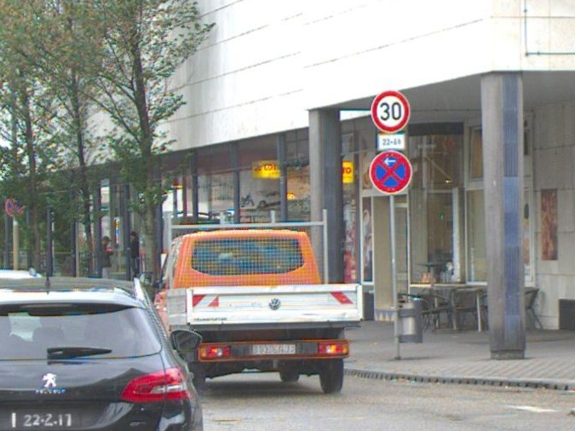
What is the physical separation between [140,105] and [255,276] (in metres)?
30.2

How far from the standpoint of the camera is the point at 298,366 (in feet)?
112

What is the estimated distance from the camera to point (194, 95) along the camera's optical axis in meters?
64.6

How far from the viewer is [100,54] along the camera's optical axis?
204 ft

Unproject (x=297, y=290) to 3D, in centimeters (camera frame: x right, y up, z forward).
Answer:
(11, -83, 3252)

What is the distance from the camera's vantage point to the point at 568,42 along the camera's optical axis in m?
38.9

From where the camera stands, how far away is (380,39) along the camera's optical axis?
4574 cm

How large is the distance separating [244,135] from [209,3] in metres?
2.92

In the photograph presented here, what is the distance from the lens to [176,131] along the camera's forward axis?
64786mm

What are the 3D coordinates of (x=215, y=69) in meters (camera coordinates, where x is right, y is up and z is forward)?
(-1.63, 3.27, 65.80)

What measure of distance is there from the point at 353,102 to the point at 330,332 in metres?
13.5

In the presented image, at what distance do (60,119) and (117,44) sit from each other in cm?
1683

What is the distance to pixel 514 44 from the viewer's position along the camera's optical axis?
38.8 meters

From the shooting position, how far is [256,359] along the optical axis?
1286 inches

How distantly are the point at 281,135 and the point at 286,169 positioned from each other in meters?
6.96

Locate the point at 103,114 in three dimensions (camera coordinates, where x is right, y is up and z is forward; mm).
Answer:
(-4546, 2479, 72126)

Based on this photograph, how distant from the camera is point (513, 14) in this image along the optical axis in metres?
38.7
